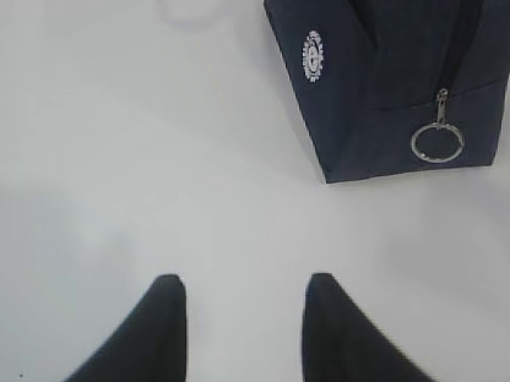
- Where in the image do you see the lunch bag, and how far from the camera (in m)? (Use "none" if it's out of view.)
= <416, 7>, 0.314 metres
